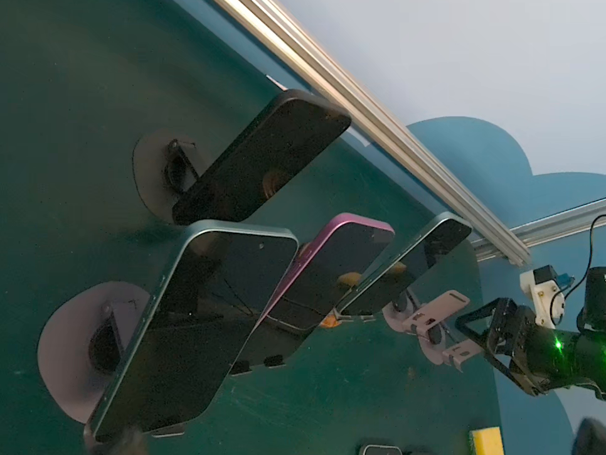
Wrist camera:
To align with the gripper, the teal phone near [228, 261] must be shifted in the image frame to the right.
From the camera's view, relative to the teal phone near [228, 261], the purple phone near [325, 272] is on the right.
Given the location of the purple phone near [325, 272], the move that brings the black phone near [300, 122] there in camera terms is 17 mm to the right, 94 mm down and 4 mm forward.
The answer for where the black phone near [300, 122] is vertically in the image relative to the teal phone near [228, 261] is up.
